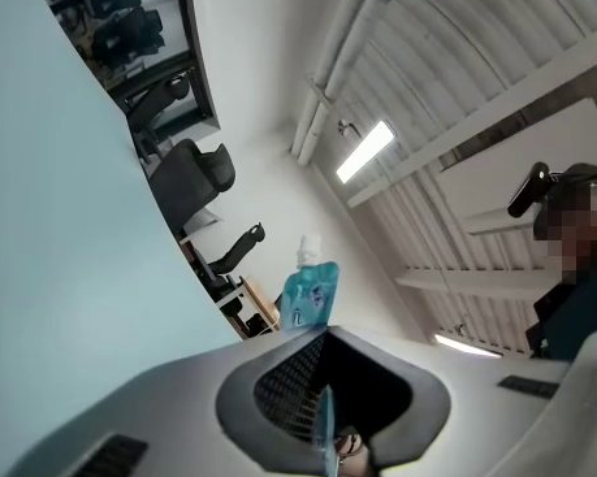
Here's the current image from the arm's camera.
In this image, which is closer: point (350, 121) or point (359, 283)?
It looks like point (350, 121) is nearer.

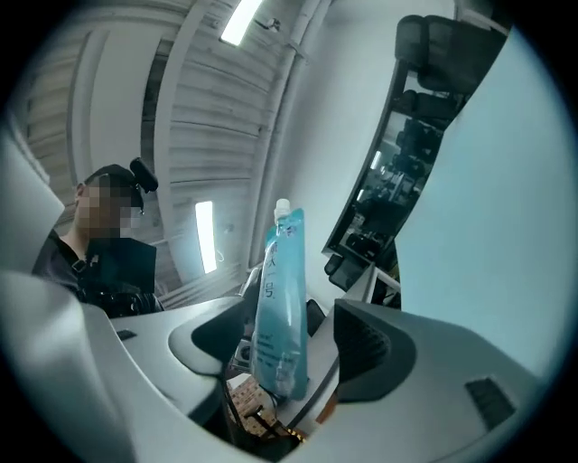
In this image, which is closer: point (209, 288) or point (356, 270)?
It looks like point (356, 270) is nearer.

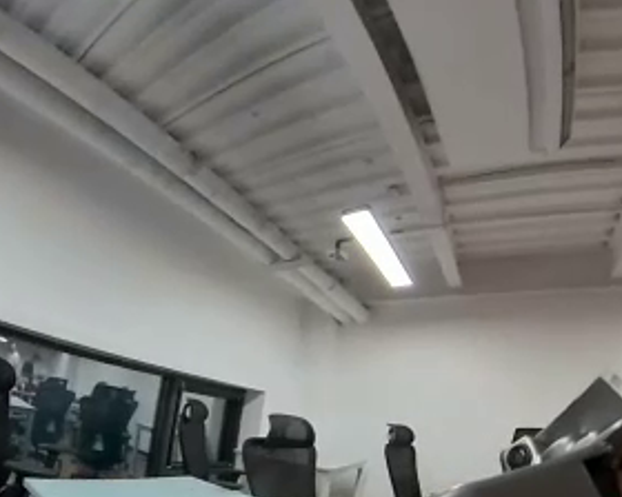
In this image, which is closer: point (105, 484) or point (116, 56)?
It looks like point (105, 484) is nearer.

